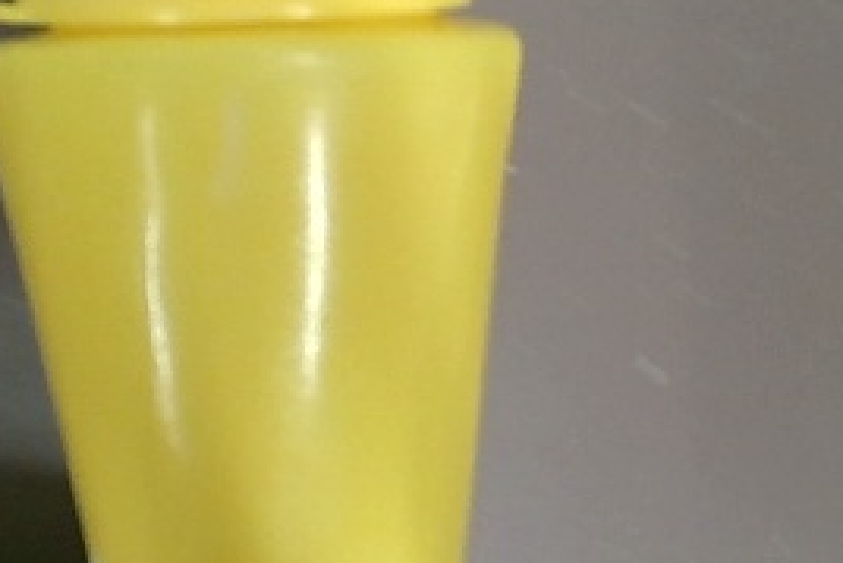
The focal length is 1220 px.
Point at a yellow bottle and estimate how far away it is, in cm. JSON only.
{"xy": [246, 136], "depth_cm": 8.7}
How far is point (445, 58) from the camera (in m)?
0.094
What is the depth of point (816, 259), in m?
0.289
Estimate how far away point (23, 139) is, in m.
0.093
